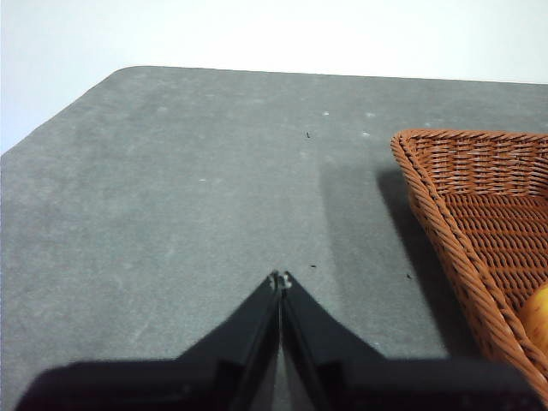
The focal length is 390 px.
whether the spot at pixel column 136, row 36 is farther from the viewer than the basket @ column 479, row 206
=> yep
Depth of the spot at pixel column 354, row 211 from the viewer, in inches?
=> 14.5in
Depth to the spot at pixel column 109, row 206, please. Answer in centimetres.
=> 35.5cm
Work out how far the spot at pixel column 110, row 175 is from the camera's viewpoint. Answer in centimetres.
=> 40.1cm
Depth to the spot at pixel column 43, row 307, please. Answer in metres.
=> 0.260m
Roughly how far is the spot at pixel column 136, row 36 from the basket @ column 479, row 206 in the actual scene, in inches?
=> 24.4in
